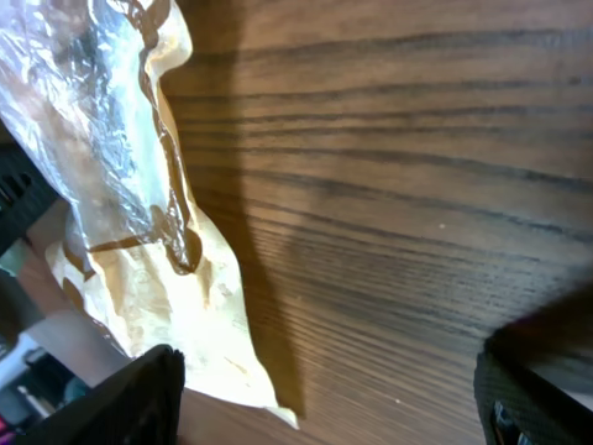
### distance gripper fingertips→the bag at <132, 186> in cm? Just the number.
8

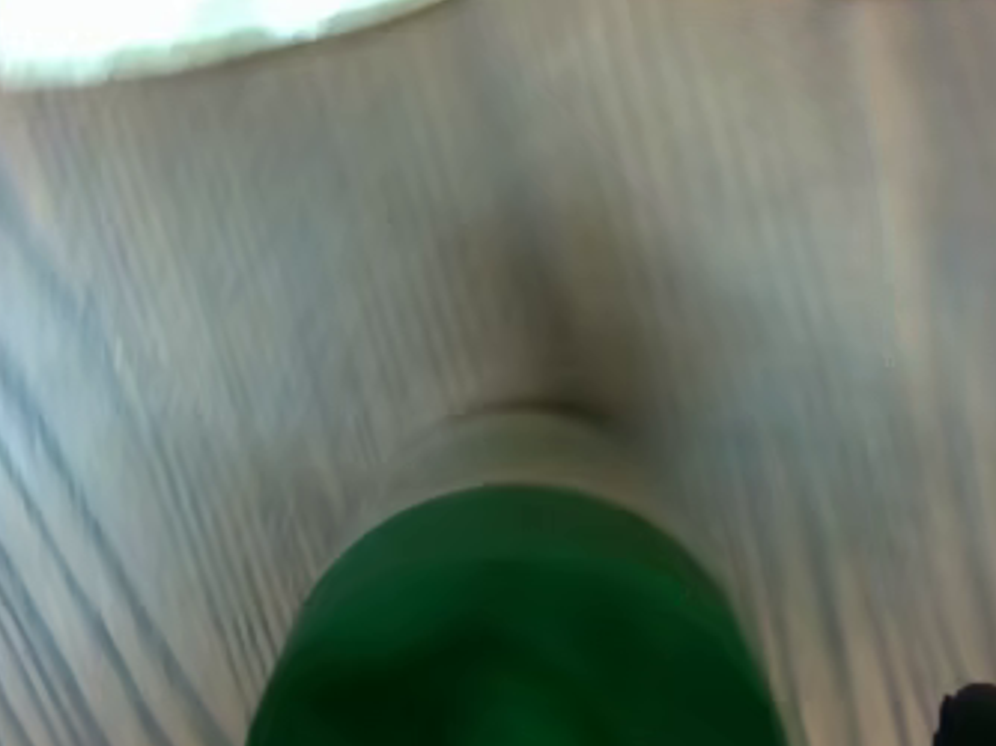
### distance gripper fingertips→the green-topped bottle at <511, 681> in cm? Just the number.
1

